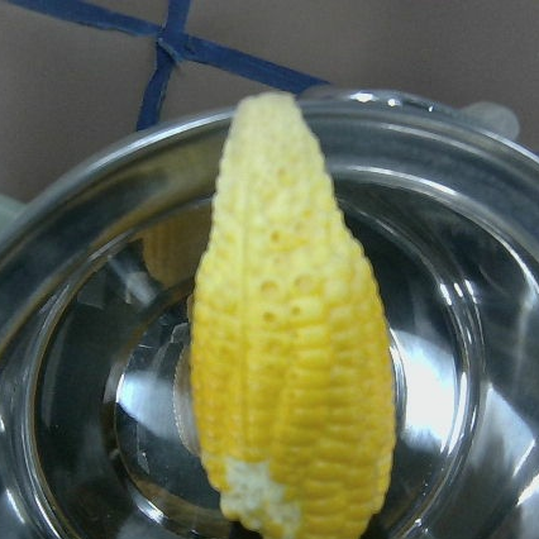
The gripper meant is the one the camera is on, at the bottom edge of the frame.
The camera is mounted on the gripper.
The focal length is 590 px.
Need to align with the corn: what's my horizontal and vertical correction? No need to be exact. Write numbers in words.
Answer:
Left by zero centimetres / up by five centimetres.
